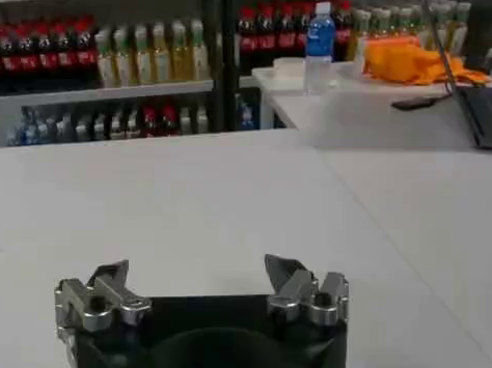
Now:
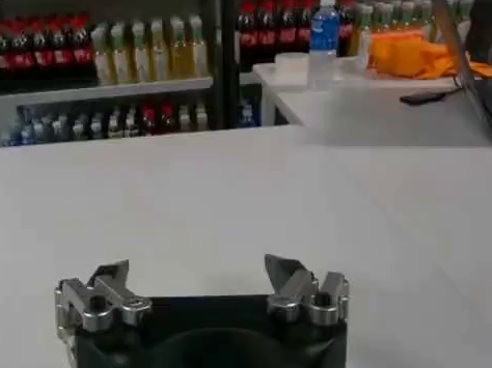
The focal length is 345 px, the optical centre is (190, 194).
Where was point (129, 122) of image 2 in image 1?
[131, 124]
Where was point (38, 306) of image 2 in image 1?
[42, 294]
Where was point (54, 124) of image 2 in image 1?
[58, 125]
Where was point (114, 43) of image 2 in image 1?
[117, 46]
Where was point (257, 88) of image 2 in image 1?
[257, 92]
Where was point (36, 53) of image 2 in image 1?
[41, 55]
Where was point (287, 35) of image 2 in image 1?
[286, 40]
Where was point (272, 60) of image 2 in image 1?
[271, 64]
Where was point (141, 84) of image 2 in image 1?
[143, 86]
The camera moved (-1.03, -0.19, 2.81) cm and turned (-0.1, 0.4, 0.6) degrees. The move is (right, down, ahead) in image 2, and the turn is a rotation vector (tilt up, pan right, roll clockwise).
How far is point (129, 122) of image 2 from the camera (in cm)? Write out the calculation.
Same point in image 1: (131, 124)
Lens distortion: small
Without the rotation = (131, 124) rotated by (0.1, -0.4, -0.6) degrees = (128, 124)
Shift in y = 124 - 122 = 2 px, too small to triangulate
Depth by eye ~ 138.2 cm
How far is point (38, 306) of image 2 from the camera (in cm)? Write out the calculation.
Same point in image 1: (42, 294)
Lens distortion: small
Without the rotation = (42, 294) rotated by (0.1, -0.4, -0.6) degrees = (40, 295)
Shift in y = 295 - 306 = -11 px
Pixels from centre = 295 - 194 = 101 px
Depth = (focal length * move down - pixels from centre * move ahead) / shift = (345 * (-0.19) - 101 * 2.81) / (-11) = (-65.55 - 283.81) / (-11) = -349.36 / (-11) = 31.8 cm
